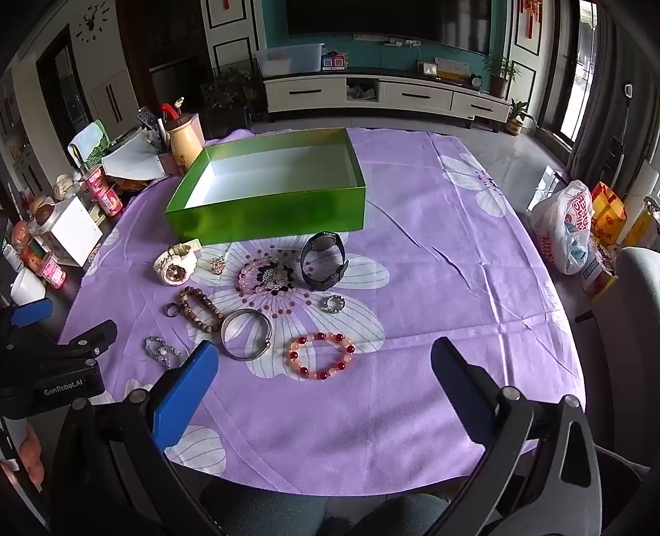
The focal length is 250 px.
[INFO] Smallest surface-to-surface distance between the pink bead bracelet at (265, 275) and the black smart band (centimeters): 1.5
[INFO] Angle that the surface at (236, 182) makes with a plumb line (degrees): 89
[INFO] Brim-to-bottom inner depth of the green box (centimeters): 6.8
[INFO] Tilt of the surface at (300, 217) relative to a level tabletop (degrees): 88
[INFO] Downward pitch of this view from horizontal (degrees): 52
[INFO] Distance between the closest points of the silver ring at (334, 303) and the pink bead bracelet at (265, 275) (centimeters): 4.4
